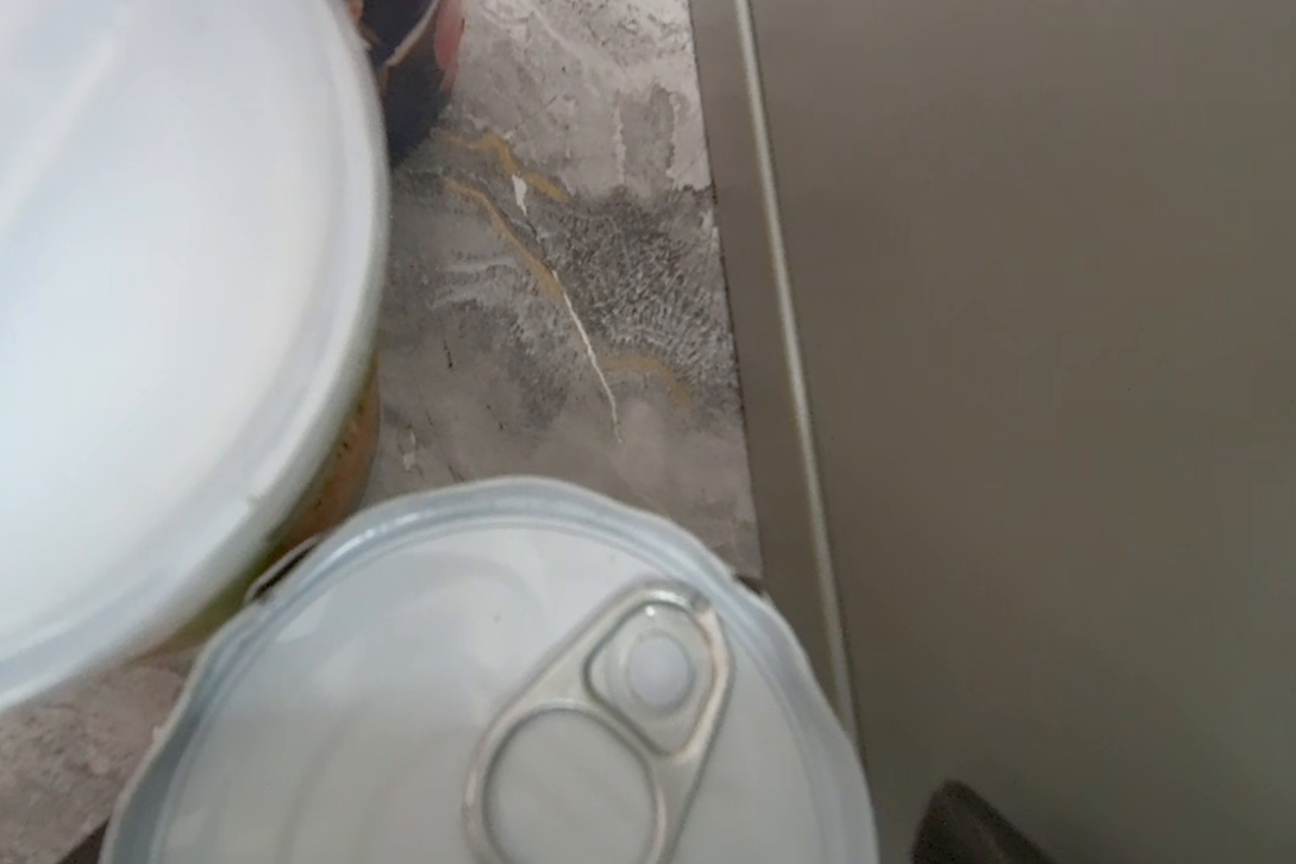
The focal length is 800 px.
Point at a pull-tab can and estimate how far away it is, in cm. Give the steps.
Location: (499, 827)
Edges: (137, 775), (861, 775)
Size in pixels = 861 - 137 = 724 px
True size ≈ 7.2 cm
Depth = focal length · true size / size in pixels = 800 · 7.2 / 724 = 8.0 cm
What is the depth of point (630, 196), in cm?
16.4
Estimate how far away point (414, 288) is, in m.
0.151
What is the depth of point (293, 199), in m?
0.061
